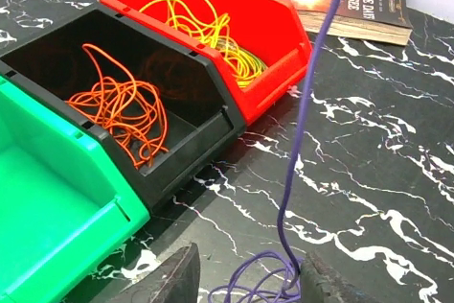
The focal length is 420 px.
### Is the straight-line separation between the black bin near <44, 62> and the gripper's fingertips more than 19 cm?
yes

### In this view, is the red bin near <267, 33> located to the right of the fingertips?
yes

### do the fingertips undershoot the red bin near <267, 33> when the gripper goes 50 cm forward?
no

